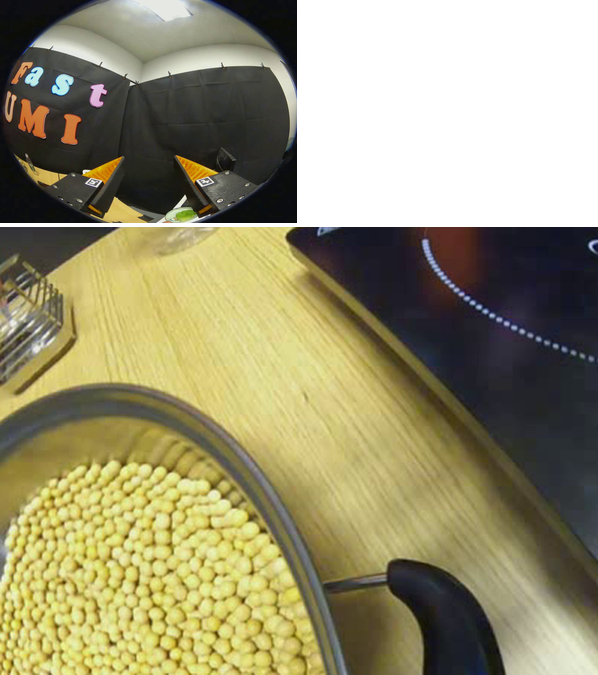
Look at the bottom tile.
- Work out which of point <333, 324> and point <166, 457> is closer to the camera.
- point <166, 457>
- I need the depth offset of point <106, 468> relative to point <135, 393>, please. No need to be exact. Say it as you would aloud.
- four centimetres
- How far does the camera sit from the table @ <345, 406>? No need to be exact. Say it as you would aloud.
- twenty-two centimetres
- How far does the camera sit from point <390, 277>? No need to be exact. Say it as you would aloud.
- twenty centimetres
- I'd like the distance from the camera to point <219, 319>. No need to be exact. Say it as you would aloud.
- thirty centimetres
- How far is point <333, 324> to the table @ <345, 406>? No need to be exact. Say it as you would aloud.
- six centimetres
